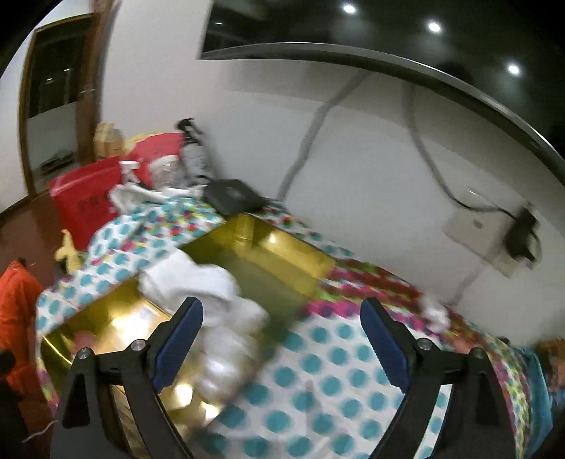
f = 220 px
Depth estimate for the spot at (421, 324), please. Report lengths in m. Approximately 0.265m
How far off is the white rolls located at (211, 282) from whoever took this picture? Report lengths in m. Approximately 0.171m
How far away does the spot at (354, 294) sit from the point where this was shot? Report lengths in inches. Approximately 11.8in
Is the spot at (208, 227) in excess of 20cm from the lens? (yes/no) Yes
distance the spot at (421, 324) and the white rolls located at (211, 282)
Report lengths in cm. Approximately 30.3cm
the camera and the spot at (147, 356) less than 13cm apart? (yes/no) Yes
